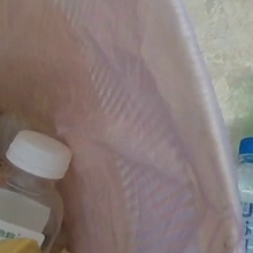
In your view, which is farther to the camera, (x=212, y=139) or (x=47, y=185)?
(x=47, y=185)

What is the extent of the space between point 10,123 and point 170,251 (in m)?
0.286

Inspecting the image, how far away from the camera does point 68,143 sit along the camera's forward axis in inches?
12.75

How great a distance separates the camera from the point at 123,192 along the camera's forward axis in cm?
23.3

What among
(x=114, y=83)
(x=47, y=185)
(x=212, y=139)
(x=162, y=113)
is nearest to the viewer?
(x=212, y=139)

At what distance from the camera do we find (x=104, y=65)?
217 mm

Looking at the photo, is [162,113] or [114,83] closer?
[162,113]

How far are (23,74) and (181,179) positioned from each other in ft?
0.712

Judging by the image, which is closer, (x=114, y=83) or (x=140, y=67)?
(x=140, y=67)

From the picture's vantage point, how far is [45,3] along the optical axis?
0.259 m

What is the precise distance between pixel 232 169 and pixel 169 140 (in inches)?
1.41

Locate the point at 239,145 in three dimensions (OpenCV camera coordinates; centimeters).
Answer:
(11.3, 2.0, 44.1)

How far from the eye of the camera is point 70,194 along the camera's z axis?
34.8cm

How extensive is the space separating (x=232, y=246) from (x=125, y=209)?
0.113 meters

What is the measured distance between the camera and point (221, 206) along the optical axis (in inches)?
5.17

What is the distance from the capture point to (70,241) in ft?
1.213

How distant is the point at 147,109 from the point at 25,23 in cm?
14.3

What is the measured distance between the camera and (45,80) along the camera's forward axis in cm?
33.1

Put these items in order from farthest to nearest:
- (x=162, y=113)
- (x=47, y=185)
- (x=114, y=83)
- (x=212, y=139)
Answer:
(x=47, y=185), (x=114, y=83), (x=162, y=113), (x=212, y=139)

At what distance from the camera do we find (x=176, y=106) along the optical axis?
5.95 inches

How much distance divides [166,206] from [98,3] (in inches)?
3.59

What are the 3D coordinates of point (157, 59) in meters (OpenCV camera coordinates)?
(0.011, -0.024, 0.157)

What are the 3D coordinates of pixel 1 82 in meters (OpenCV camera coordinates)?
(-0.094, -0.035, 0.370)
